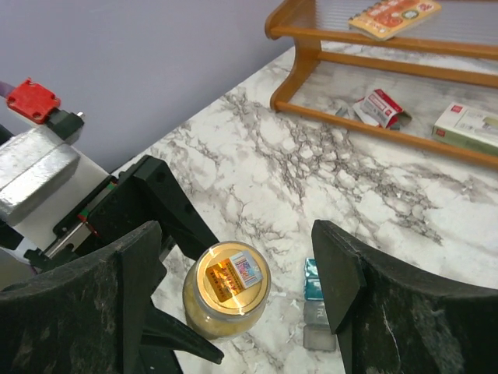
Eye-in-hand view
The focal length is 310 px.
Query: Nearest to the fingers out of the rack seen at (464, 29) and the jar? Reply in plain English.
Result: Of the rack and the jar, the manipulator's fingertips sit nearer to the jar.
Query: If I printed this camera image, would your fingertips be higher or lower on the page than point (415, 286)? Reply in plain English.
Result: In the camera image, the fingertips appear higher than point (415, 286).
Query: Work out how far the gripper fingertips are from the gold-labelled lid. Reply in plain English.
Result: Distance from the claw tips to the gold-labelled lid is estimated at 36 millimeters.
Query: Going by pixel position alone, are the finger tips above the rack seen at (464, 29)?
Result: No.
